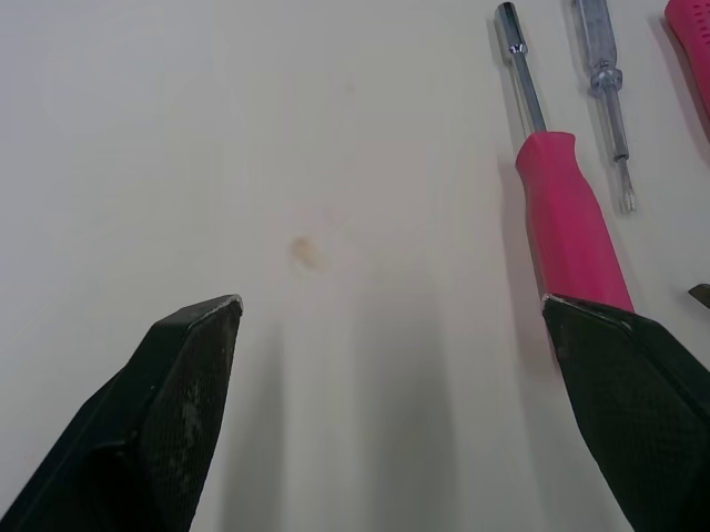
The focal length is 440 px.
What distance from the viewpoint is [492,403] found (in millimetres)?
127

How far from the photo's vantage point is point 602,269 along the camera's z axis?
0.416 ft

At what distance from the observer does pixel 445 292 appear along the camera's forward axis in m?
0.141

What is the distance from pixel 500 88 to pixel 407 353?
4.72 inches

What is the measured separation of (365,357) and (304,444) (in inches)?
1.19

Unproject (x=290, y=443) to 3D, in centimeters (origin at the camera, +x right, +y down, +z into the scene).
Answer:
(-1.9, 4.9, 12.1)

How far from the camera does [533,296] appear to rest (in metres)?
0.144

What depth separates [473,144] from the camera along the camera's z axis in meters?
0.168

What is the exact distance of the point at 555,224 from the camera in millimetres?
139

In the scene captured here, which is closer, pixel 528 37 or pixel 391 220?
pixel 391 220

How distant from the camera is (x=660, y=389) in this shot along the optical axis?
64 millimetres

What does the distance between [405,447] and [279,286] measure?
0.202 ft

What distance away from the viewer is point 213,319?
0.272 feet

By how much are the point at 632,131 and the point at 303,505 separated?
181mm

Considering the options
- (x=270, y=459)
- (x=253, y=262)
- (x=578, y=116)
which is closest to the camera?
(x=270, y=459)

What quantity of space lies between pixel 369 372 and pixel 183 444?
0.070m

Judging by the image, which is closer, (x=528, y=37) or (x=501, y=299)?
(x=501, y=299)

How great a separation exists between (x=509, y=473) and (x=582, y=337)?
0.179 feet

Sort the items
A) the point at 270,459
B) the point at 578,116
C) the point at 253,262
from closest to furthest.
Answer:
the point at 270,459, the point at 253,262, the point at 578,116

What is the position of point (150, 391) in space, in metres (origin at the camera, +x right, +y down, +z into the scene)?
(-0.029, 0.017, 0.060)

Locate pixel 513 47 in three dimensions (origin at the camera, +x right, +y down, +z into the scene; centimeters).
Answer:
(6.7, -9.5, 18.7)

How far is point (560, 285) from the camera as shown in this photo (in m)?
0.132

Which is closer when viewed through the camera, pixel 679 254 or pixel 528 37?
pixel 679 254
